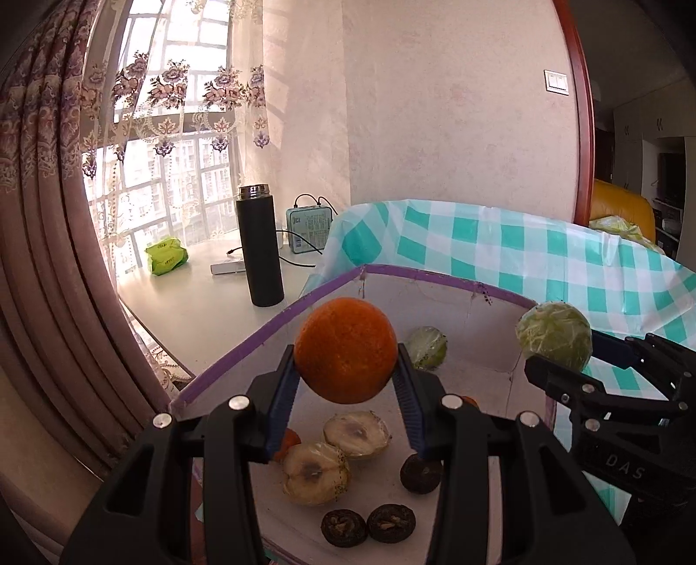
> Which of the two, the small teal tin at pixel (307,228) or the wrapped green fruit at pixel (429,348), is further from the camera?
The small teal tin.
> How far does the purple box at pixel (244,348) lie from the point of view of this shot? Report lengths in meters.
0.231 m.
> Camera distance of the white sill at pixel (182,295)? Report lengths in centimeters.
53.6 cm.
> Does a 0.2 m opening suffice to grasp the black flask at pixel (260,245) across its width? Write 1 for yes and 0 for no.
1
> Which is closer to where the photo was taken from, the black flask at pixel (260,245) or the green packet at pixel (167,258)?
The black flask.
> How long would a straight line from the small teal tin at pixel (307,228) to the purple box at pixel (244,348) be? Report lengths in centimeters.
54.2 cm.
